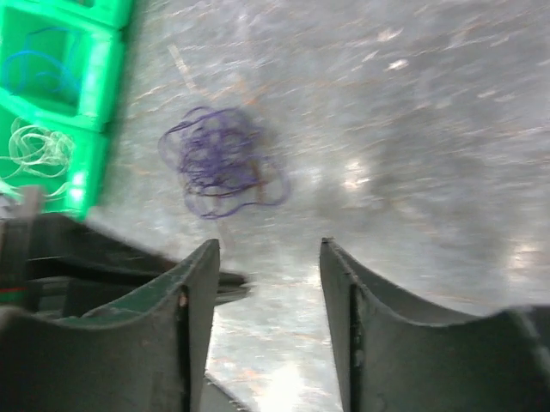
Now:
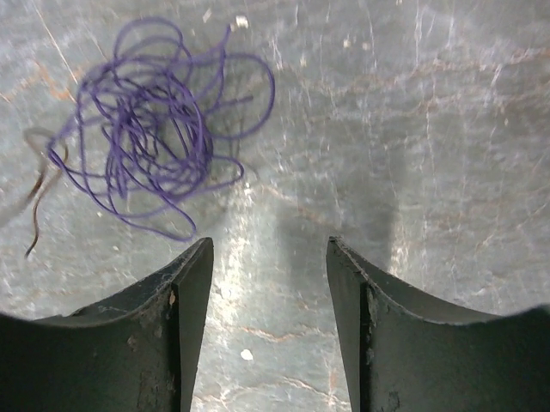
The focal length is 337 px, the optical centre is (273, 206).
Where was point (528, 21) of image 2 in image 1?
out of view
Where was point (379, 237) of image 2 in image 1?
[479, 256]
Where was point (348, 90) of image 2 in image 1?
[479, 133]
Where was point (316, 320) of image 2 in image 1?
hidden
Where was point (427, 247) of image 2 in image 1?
[521, 274]
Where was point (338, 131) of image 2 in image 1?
[462, 165]
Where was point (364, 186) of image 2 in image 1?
[475, 213]
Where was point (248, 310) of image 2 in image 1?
hidden
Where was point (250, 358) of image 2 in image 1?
hidden
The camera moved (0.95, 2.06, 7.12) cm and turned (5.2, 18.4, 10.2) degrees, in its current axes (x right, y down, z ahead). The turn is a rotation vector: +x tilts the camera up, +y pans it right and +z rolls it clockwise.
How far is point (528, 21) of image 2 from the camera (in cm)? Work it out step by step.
In image 1: out of view, so can't triangulate
Depth ≈ 16.6 cm
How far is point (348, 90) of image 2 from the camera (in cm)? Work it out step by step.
In image 1: (479, 133)
Lens distortion: small
Without the rotation = (479, 133) rotated by (-5.2, -18.4, -10.2) degrees = (338, 150)
Parallax in y = 150 − 90 = 60 px
Pixels from centre = 150 − 206 = -56 px
Depth = (focal length × move down − pixels from centre × move ahead) ÷ parallax = (337 × 2.06 − (-56) × 7.12) ÷ 60 = (694.22 − (-398.72)) ÷ 60 = 1092.94 ÷ 60 = 18.2 cm
